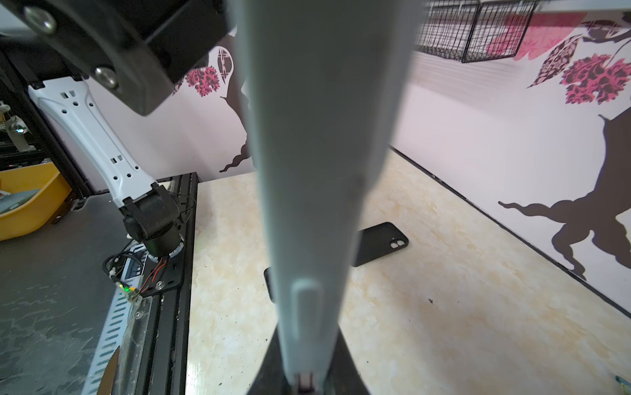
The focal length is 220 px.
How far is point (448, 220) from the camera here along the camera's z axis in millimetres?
557

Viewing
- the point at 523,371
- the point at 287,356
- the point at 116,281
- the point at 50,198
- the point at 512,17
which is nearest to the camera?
the point at 287,356

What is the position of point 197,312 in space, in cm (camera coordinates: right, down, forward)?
(-19.1, 20.5, 38.7)

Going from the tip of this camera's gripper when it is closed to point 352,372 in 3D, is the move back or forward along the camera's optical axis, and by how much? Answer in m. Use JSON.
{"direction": "back", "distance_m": 0.035}

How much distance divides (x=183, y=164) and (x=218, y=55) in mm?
336

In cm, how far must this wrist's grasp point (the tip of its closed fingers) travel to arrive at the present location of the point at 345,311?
33.6

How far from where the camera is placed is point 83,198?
2.080ft

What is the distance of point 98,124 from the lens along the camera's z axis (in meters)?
0.358

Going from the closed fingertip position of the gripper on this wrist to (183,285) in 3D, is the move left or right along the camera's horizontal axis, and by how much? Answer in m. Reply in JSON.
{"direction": "left", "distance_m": 0.235}

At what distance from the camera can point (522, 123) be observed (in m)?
0.503

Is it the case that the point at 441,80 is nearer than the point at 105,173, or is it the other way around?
the point at 105,173

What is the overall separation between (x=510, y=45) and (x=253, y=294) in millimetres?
719

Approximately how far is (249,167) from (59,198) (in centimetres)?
51.0

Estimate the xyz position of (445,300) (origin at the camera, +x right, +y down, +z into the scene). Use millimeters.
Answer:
(252, 191, 399)

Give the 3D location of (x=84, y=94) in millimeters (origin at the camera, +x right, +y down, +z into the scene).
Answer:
(-351, -137, 349)

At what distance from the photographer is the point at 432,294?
0.408m

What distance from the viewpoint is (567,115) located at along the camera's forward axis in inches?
17.18

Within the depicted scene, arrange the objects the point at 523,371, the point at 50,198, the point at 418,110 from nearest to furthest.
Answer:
1. the point at 523,371
2. the point at 50,198
3. the point at 418,110

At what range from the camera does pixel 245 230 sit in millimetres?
538

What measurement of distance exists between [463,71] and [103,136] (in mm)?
827

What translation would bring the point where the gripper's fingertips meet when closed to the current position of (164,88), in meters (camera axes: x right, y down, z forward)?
(-0.062, -0.091, 0.003)

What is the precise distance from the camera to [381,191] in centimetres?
65.0

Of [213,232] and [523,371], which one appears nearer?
[523,371]

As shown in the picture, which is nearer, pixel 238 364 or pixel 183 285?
pixel 238 364

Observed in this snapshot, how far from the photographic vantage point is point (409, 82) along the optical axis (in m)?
0.771

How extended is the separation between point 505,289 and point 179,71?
58.2cm
